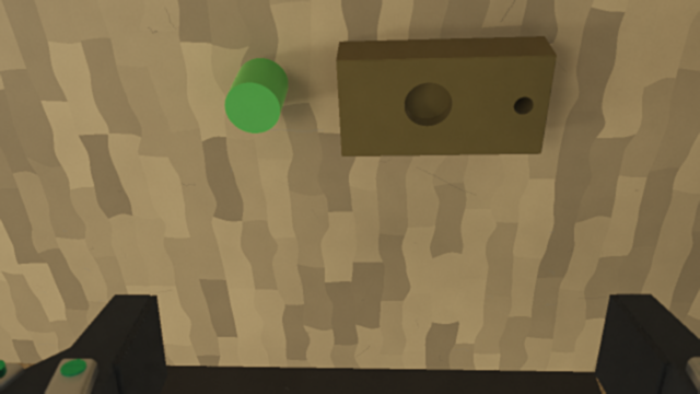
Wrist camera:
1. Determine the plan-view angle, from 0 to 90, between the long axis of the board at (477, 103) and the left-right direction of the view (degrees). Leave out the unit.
2
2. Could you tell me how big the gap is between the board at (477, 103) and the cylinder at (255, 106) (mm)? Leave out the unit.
19
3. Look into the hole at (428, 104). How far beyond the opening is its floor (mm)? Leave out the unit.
6
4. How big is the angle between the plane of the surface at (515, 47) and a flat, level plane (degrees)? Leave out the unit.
90
